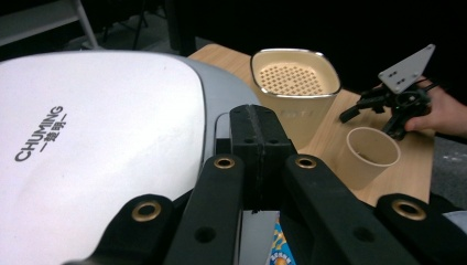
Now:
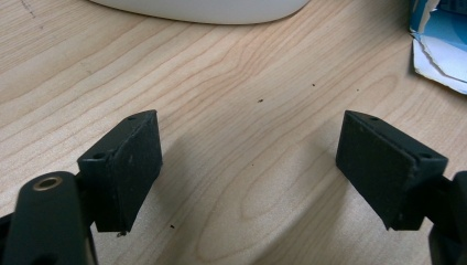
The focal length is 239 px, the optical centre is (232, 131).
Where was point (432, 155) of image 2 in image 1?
on the gripper
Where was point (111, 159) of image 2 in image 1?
on the gripper
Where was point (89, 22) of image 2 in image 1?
out of view
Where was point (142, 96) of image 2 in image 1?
out of view
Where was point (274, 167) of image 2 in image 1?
out of view
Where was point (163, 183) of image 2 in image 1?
out of view
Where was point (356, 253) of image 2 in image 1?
out of view
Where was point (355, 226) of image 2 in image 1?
out of view
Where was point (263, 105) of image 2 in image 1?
out of view
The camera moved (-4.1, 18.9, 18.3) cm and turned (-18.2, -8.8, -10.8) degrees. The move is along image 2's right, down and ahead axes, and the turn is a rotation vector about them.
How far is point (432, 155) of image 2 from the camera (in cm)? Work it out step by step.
Same point in image 1: it moves with the camera, so can't triangulate
Depth by eye ~ 6.2 cm
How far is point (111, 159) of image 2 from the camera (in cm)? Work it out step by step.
Same point in image 1: it moves with the camera, so can't triangulate
Depth by eye ~ 6.3 cm
